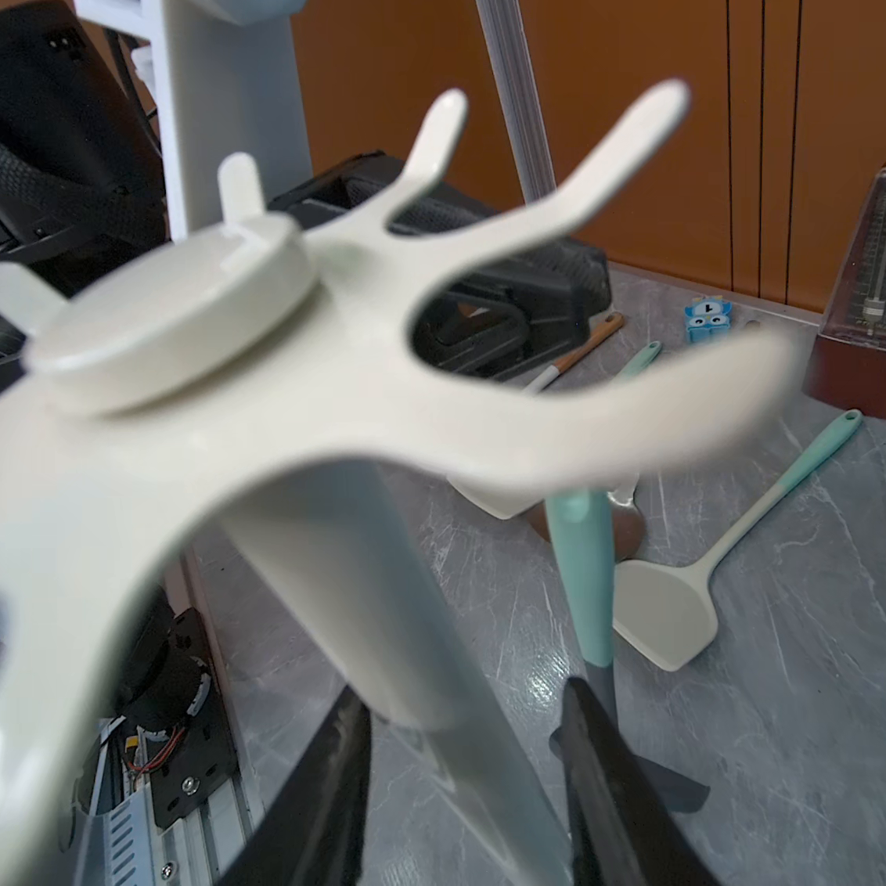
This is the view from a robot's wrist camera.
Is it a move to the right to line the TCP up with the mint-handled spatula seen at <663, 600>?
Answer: Yes
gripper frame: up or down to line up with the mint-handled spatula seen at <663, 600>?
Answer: Move the gripper down.
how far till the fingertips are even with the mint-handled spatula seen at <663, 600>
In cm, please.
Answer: Roughly 24.0 centimeters ahead of the tips.
